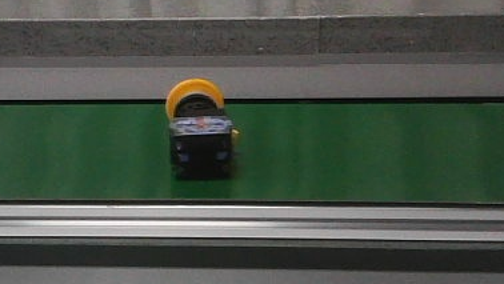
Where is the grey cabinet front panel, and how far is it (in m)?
(378, 82), 0.680 m
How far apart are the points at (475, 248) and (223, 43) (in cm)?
33.1
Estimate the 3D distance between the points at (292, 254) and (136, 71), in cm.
33.0
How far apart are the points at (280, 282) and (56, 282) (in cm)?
13.8
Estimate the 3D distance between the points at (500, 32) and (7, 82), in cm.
50.4
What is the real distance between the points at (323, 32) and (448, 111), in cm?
21.0
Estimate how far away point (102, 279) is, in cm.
40.8
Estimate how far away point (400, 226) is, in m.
0.358
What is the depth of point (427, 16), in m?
0.638
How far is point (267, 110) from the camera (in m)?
0.477
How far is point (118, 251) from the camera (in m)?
0.438
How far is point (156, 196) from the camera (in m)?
0.362
